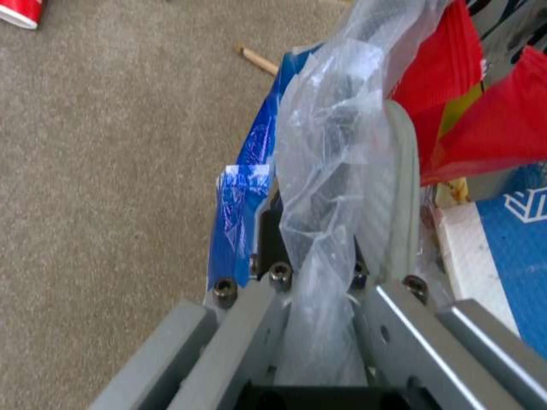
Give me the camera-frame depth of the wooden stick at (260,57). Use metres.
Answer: 0.456
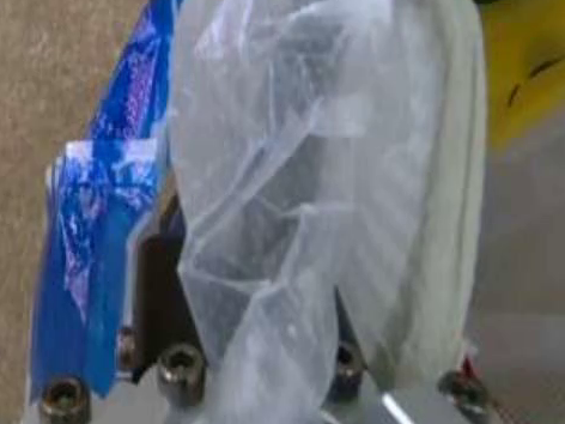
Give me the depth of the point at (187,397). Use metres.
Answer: 0.096
